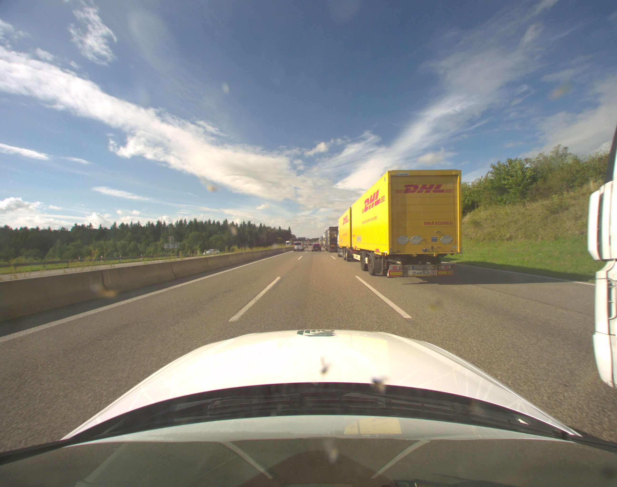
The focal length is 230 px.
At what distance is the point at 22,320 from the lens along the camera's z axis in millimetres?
4754

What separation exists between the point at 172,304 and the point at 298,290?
136 inches

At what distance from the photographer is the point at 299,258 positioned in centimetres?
2295

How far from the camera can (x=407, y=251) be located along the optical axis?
805 centimetres

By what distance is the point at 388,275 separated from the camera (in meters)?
8.16

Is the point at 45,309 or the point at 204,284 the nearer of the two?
the point at 45,309

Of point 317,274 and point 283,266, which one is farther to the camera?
point 283,266

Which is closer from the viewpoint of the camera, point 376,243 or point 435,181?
point 435,181

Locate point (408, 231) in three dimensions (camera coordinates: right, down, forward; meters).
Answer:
(3.34, -0.36, 8.07)

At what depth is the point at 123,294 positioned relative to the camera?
23.2 ft

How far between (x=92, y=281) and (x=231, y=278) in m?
4.58

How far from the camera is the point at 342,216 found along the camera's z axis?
21.7 meters

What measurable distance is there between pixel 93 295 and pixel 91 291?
0.55 feet

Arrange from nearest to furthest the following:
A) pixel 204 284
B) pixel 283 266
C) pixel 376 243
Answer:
pixel 204 284 → pixel 376 243 → pixel 283 266

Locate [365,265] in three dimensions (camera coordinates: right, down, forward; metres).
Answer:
(2.79, 1.20, 12.28)

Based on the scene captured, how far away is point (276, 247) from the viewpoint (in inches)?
1618

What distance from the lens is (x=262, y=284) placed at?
28.1 feet

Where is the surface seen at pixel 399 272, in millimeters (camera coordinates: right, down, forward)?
(3129, 1096, 8354)

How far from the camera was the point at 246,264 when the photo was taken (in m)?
17.7

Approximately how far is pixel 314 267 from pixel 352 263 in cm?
408

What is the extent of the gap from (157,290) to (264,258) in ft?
56.6

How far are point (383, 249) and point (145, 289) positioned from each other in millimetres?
8506

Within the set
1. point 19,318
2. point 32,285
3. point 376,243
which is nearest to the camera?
point 19,318
